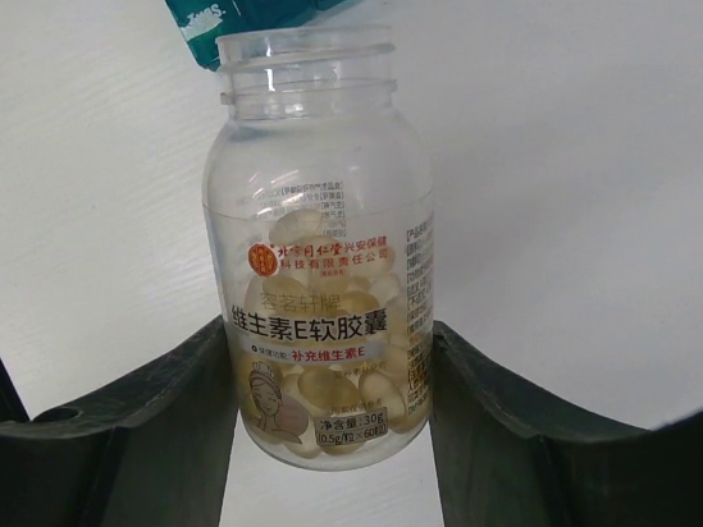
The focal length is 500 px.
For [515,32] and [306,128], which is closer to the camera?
[306,128]

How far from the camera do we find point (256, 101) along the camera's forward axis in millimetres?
94

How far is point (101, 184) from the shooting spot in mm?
251

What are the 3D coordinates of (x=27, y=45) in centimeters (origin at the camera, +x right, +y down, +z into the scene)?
(-16.1, -10.9, 24.5)

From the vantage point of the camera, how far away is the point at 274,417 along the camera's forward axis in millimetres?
108

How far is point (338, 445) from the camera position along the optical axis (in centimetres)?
10.8

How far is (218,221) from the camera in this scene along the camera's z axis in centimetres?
10.0

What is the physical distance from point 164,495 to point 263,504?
0.672ft

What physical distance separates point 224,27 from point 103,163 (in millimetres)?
93

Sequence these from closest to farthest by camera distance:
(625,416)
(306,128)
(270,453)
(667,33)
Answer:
(306,128)
(270,453)
(667,33)
(625,416)

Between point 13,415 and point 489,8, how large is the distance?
325 mm

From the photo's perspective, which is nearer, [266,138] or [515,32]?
[266,138]

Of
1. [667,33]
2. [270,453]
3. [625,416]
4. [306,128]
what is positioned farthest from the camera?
[625,416]

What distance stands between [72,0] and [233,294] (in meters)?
0.22

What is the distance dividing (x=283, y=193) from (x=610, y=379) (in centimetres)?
22.8

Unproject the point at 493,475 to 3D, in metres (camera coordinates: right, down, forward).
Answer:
(0.022, 0.032, 0.076)

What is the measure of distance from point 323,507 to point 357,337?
204 mm

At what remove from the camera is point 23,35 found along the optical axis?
244 millimetres

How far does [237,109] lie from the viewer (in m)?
0.10

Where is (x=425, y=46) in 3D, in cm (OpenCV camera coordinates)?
(3.5, -10.3, 23.9)

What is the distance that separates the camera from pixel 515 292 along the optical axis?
9.88 inches

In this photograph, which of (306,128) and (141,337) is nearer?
(306,128)

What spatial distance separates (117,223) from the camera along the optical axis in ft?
0.83
